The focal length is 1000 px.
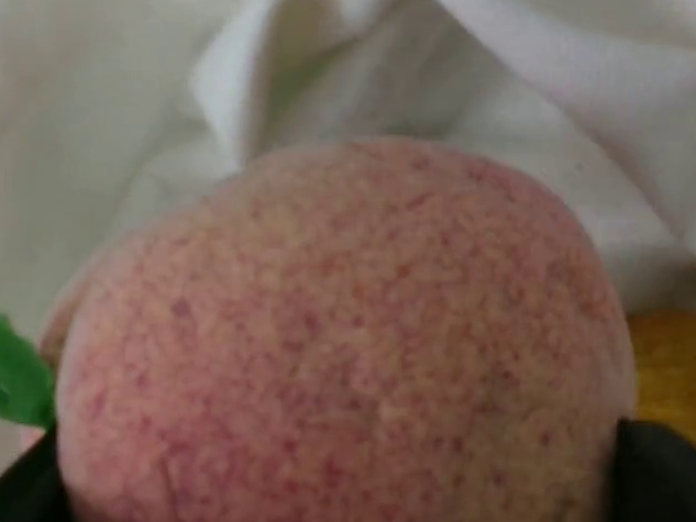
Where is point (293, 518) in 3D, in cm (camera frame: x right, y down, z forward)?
(-0.5, 2.3, 8.8)

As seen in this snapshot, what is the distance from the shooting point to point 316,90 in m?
0.19

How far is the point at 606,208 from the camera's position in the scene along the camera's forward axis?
0.19m

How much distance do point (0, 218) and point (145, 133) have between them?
3.4 cm

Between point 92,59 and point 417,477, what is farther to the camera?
point 92,59

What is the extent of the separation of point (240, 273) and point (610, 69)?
0.08 meters

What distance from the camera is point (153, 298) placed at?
0.09m

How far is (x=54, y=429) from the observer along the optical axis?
110 mm

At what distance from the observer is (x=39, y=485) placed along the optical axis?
99mm

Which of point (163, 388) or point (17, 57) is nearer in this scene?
point (163, 388)

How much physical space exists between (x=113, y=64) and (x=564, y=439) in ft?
0.44

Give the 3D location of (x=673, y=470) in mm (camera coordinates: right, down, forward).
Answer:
(32, 21, 101)

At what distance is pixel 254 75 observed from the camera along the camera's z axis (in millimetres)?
177

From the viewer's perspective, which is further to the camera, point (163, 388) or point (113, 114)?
point (113, 114)

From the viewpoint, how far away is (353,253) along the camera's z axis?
0.09 metres

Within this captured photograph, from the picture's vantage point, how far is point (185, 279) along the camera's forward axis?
9.4 cm

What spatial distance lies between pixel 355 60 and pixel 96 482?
11.1 centimetres

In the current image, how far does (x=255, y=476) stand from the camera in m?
0.09

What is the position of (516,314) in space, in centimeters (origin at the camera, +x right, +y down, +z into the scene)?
(1.6, 0.5, 9.7)

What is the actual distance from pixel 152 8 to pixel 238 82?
3.5 centimetres
